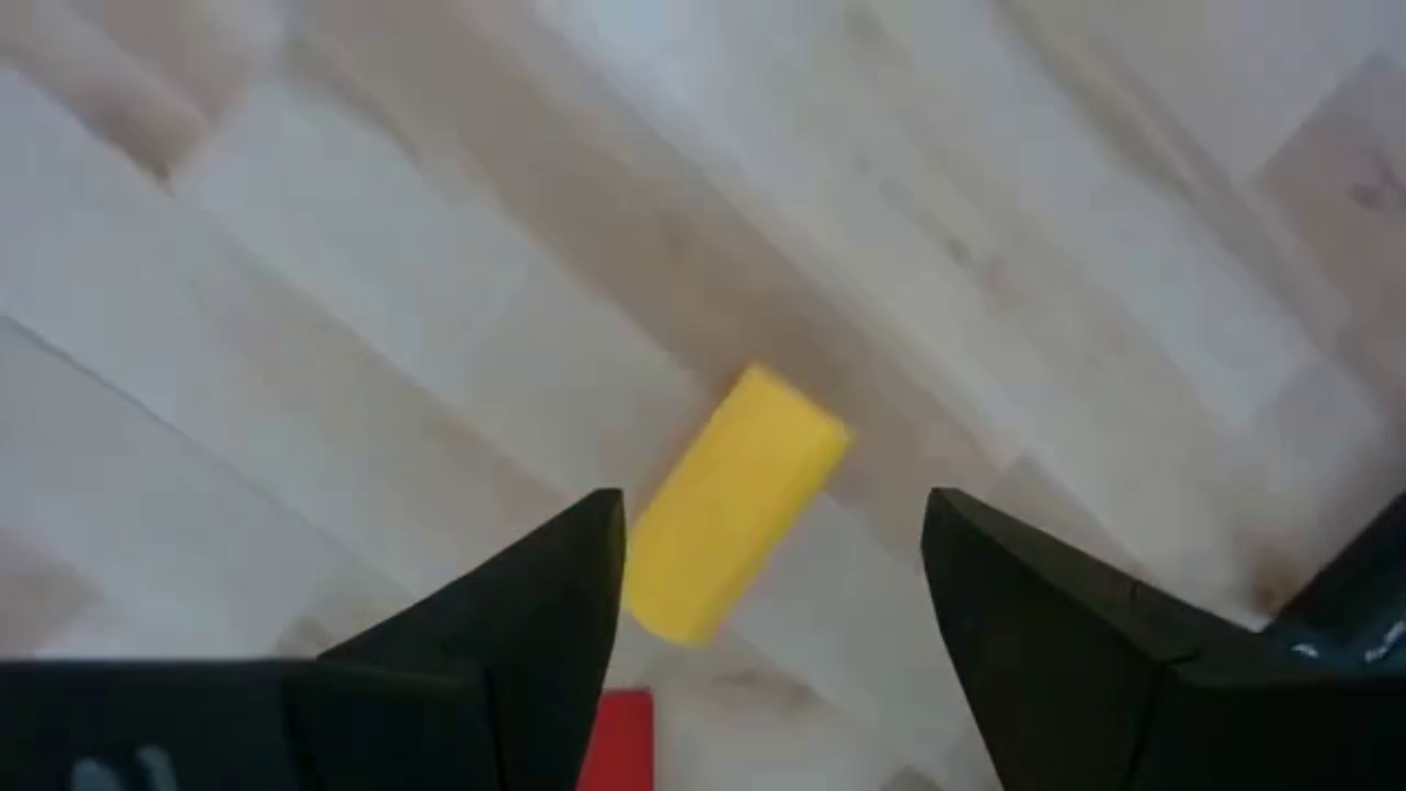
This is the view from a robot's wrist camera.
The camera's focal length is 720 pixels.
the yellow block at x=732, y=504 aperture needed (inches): 1.1
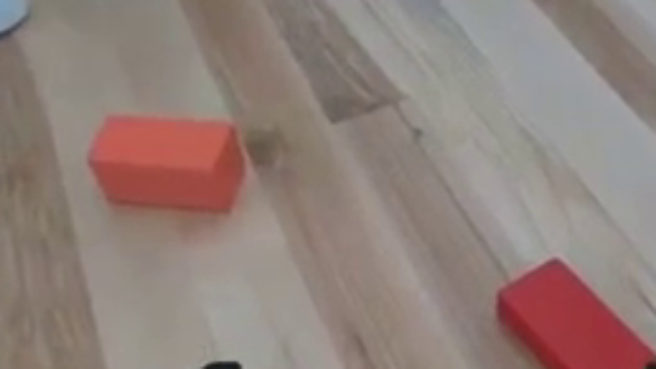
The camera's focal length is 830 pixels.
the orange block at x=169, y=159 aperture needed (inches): 1.6
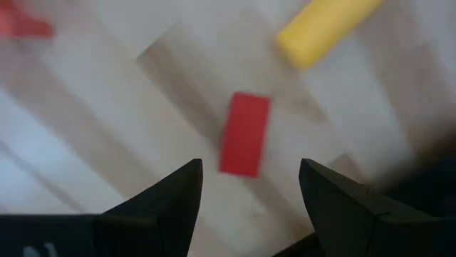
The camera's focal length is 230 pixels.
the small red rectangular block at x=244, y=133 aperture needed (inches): 1.2
